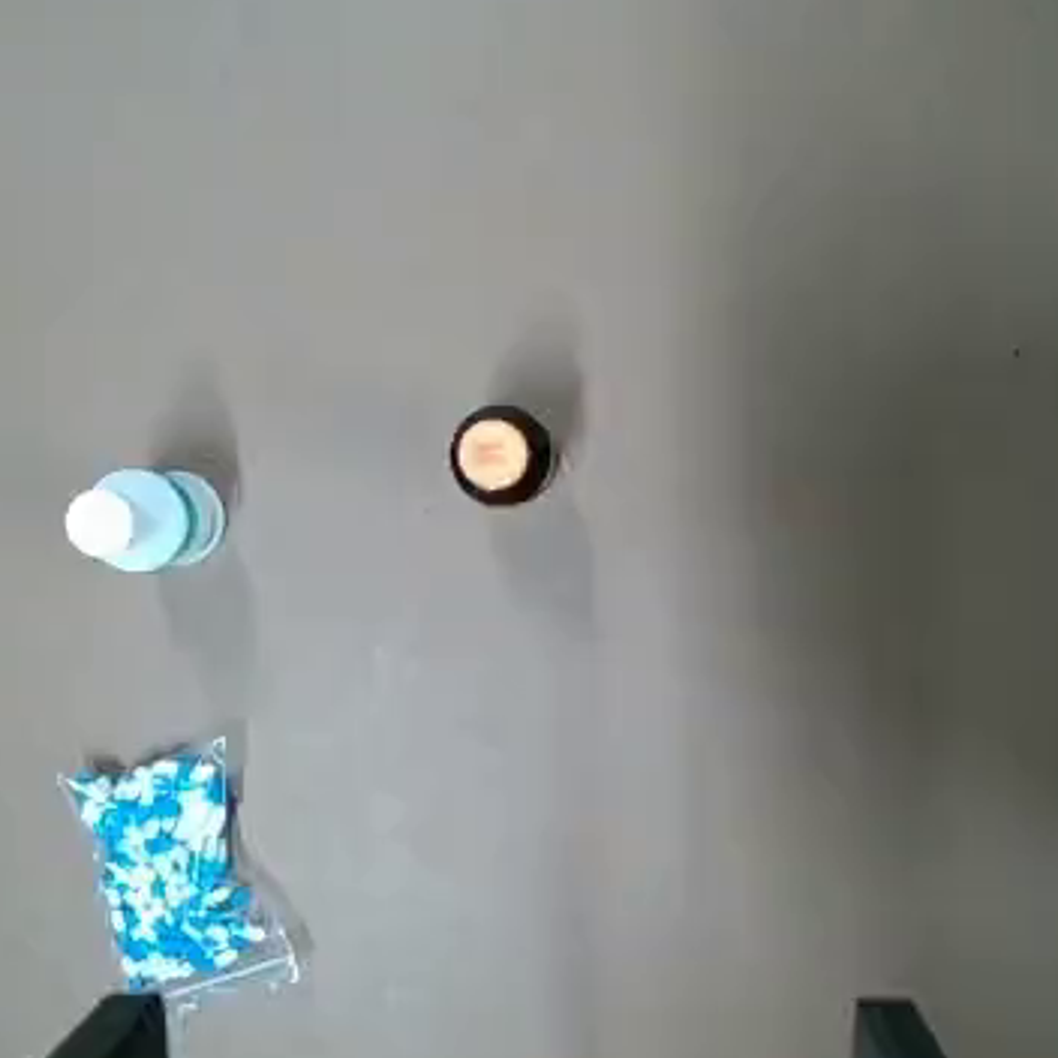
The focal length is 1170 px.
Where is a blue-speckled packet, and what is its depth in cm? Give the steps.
Position in the image: (190, 921)
Opposite edges: (145, 761), (215, 984)
Apparent span = sqrt((215 - 145)^2 + (984 - 761)^2) = 234 px
Actual span: about 12.5 cm
Depth = focal length * actual span / apparent span = 1170 * 12.5 / 234 = 62.5 cm
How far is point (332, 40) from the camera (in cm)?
55.7
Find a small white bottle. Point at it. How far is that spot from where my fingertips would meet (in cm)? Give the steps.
Where the fingertips would meet: at (517, 1017), depth: about 15.6 cm
Small white bottle: at (142, 518), depth: about 50.7 cm
Forward = object depth - fingertip depth = 50.7 - 15.6 = 35.1 cm
Right of the fingertips: about -18.2 cm
Down from the fingertips: about -10.3 cm
Straight-line distance = sqrt(forward^2 + right^2 + down^2) = sqrt(35.1^2 + (-18.2)^2 + (-10.3)^2) = 40.9 cm
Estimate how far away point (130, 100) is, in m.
0.562
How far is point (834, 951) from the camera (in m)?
0.607
